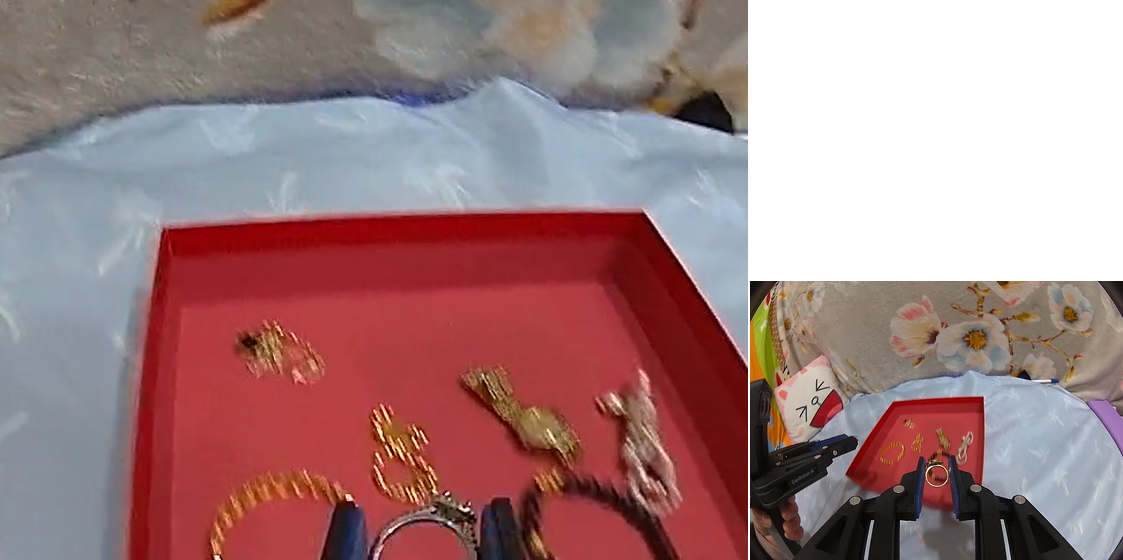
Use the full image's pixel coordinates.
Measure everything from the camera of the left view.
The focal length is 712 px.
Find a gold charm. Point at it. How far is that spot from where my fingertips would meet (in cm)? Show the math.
Where the fingertips would meet: at (418, 520), depth ~ 13.1 cm
Gold charm: at (525, 417), depth ~ 30.2 cm
Ahead = object depth - fingertip depth = 30.2 - 13.1 = 17.1 cm
Right of the fingertips ~ 4.5 cm
Down from the fingertips ~ 0.0 cm
Total distance = sqrt(ahead**2 + right**2 + down**2) = sqrt(17.1**2 + 4.5**2 + 0.0**2) = 17.7 cm
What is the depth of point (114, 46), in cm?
38.3
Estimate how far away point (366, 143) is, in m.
0.42
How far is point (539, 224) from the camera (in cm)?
34.6
